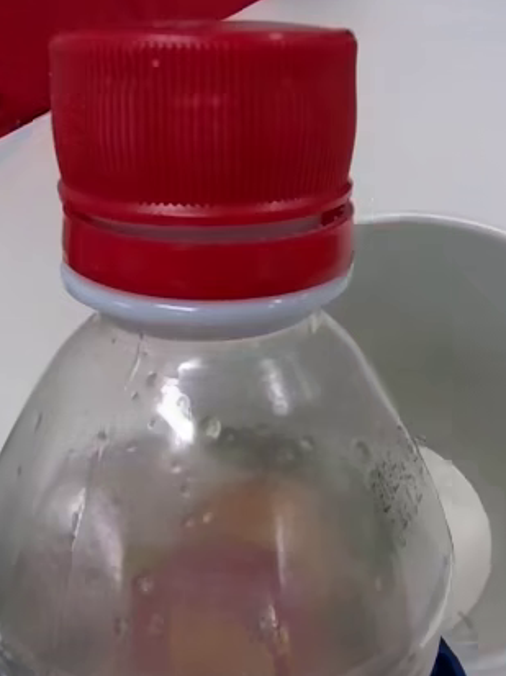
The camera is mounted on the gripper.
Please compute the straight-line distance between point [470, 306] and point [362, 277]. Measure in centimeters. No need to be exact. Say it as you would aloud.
six centimetres
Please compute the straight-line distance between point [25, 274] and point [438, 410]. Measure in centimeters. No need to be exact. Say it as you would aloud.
forty-three centimetres
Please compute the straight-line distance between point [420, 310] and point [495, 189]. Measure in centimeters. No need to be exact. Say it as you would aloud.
thirty centimetres
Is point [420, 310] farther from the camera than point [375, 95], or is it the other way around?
point [375, 95]
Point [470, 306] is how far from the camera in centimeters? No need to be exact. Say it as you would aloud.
thirty-five centimetres
